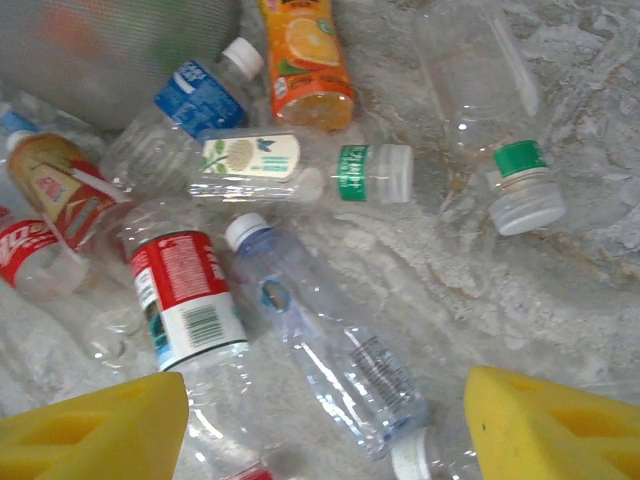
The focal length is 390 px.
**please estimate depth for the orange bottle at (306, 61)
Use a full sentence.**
The camera sees the orange bottle at (306, 61) at a depth of 27.8 centimetres.

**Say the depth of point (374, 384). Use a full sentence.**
Point (374, 384) sits 22.3 centimetres from the camera.

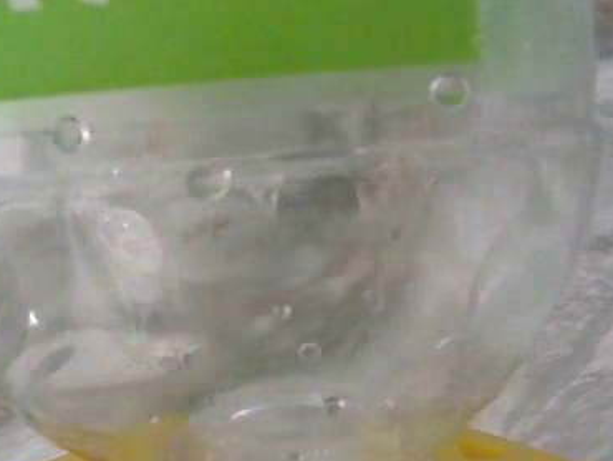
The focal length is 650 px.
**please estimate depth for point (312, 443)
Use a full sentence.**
The camera sees point (312, 443) at a depth of 6.5 centimetres.

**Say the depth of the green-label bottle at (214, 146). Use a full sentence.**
The green-label bottle at (214, 146) sits 6.2 centimetres from the camera.

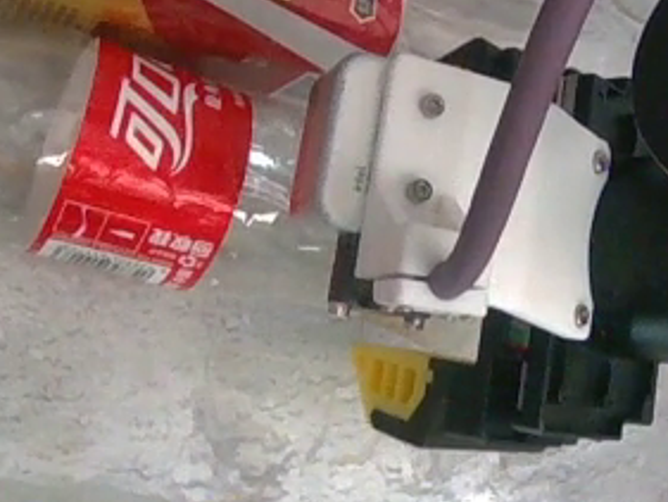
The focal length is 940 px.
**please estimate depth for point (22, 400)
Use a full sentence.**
The camera sees point (22, 400) at a depth of 29.6 centimetres.

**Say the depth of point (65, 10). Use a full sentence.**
Point (65, 10) sits 26.2 centimetres from the camera.

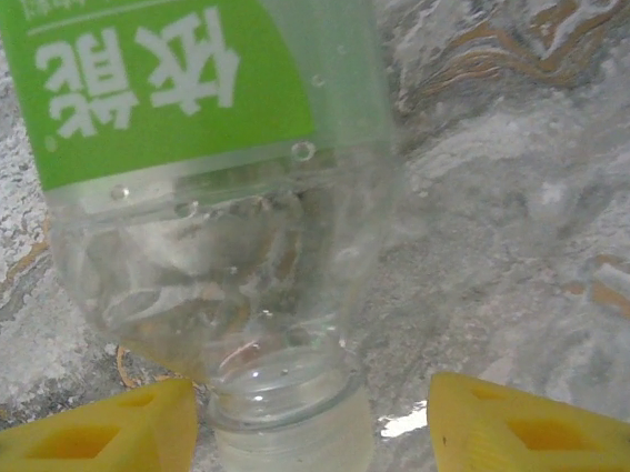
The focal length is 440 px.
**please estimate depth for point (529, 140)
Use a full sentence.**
The camera sees point (529, 140) at a depth of 11.3 centimetres.

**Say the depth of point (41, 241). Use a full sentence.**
Point (41, 241) sits 11.5 centimetres from the camera.

